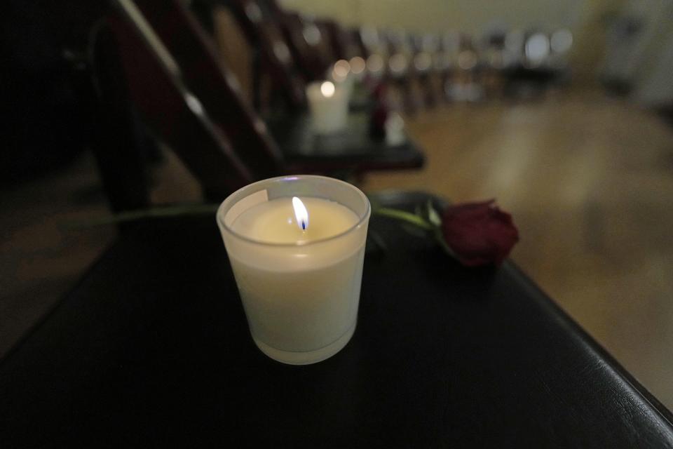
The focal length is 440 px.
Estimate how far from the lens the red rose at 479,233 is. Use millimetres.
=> 281 millimetres
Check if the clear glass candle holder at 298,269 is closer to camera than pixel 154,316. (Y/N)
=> Y
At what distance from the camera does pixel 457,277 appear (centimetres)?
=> 29.3 centimetres
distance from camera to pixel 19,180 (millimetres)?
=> 292 millimetres
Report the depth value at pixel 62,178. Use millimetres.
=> 330 millimetres
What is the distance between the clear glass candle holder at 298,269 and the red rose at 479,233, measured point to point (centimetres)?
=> 13.7 centimetres
